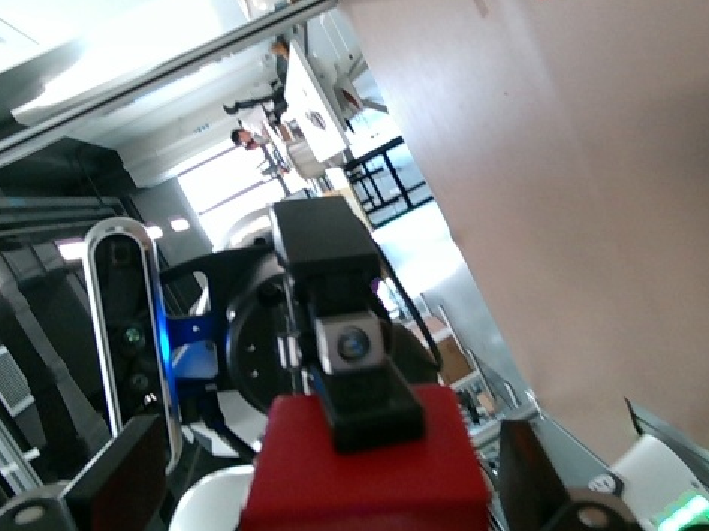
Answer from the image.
- How far apart are the fingertips and the red block at (365, 491) in inches? Answer in JSON.
- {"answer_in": 1.1}
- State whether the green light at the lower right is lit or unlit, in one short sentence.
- The green light is lit.
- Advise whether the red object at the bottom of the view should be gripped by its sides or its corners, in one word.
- Sides
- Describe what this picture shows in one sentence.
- A tilted view of a bright indoor workspace shows a red boxy object near black robotic hardware with a camera lens, with people around a white table in the background.
